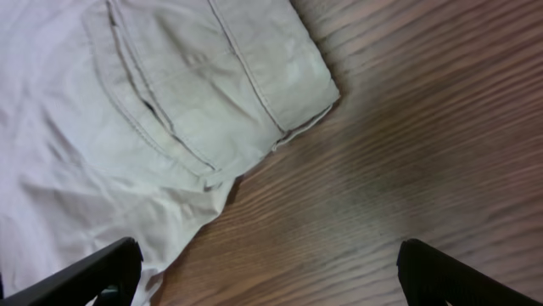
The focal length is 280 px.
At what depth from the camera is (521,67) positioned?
157mm

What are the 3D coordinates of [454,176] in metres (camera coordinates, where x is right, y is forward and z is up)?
(0.124, 0.182, -0.016)

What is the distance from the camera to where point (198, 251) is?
0.874 ft

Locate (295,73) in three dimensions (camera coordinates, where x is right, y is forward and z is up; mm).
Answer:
(15, 156, 44)

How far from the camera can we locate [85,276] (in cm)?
6.8

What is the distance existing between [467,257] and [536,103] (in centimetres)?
10.9

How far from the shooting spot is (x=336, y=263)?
0.737ft

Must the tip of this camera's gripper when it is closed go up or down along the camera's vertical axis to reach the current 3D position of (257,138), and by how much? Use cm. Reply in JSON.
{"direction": "up", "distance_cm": 4.3}

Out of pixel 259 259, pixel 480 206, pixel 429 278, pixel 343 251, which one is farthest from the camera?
pixel 259 259

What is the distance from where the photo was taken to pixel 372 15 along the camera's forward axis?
0.571 feet

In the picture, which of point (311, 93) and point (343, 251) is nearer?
point (311, 93)

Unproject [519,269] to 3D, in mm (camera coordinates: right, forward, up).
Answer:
(169, 184, -79)

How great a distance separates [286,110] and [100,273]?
0.121 meters

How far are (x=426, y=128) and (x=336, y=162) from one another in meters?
0.063

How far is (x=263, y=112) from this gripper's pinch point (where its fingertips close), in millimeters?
91

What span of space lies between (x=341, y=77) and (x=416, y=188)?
93mm

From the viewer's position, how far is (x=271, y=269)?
24.6cm

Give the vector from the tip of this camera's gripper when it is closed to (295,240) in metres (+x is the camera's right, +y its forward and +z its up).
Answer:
(0.023, 0.136, -0.040)

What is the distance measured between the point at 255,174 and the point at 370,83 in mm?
111

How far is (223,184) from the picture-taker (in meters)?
0.217

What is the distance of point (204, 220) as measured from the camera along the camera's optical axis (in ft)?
0.747

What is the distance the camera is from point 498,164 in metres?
0.172

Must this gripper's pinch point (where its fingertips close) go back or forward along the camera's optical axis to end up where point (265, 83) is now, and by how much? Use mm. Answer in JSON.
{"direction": "forward", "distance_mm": 64}

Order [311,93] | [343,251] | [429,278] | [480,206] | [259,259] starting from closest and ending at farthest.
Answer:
1. [429,278]
2. [311,93]
3. [480,206]
4. [343,251]
5. [259,259]

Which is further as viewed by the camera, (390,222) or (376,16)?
(390,222)

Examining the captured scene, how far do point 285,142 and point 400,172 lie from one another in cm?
8.4

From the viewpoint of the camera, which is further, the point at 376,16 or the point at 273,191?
the point at 273,191
